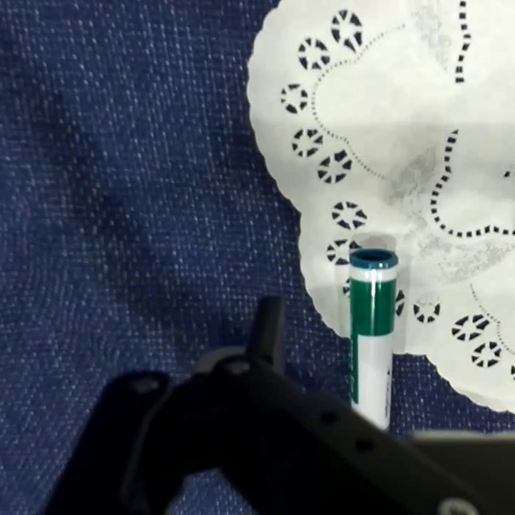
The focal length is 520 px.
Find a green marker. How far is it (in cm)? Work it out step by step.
Location: (373, 331)
Opposite edges: (350, 337), (393, 339)
Size in pixels = sqrt((393 - 350)^2 + (339 - 337)^2) = 43 px
Physical size: about 1.8 cm
Distance = focal length * physical size / size in pixels = 520 * 1.8 / 43 = 21.8 cm
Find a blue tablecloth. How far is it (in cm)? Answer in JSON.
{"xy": [4, 144], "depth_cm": 21.5}
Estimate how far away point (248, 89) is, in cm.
20.2
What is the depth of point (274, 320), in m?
0.14
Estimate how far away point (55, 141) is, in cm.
21.4
